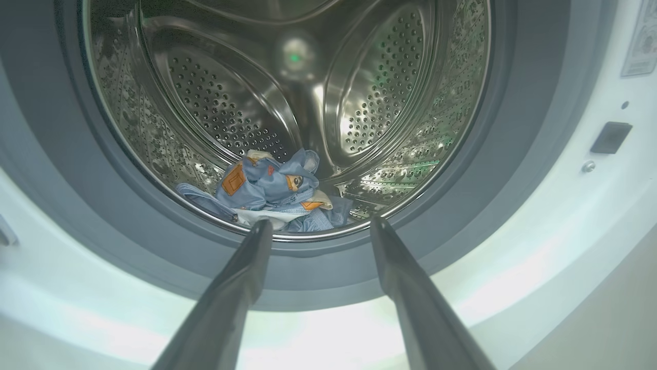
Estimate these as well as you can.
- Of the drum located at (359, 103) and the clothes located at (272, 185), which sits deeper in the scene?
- the drum
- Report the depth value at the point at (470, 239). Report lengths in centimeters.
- 20.1 cm
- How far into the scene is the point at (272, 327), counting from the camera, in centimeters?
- 23.5 cm
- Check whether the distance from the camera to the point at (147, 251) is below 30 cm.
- yes
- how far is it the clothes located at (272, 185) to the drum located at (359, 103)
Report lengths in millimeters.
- 267 mm
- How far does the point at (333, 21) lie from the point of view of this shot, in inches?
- 15.9 in
